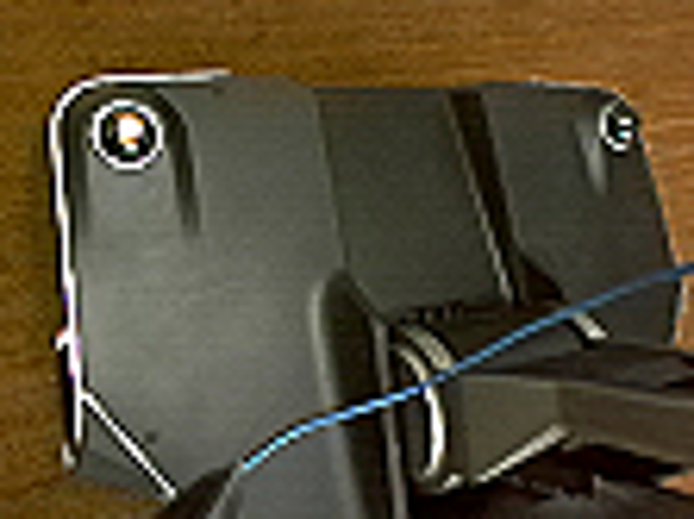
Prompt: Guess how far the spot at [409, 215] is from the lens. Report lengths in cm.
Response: roughly 56.6 cm

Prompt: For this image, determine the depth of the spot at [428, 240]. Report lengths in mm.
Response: roughly 567 mm

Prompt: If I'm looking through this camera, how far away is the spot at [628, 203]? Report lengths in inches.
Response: roughly 25.8 in

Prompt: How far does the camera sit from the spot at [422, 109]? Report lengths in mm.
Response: roughly 621 mm

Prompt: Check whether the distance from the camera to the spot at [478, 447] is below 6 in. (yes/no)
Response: no

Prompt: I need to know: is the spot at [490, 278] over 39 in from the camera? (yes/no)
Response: no

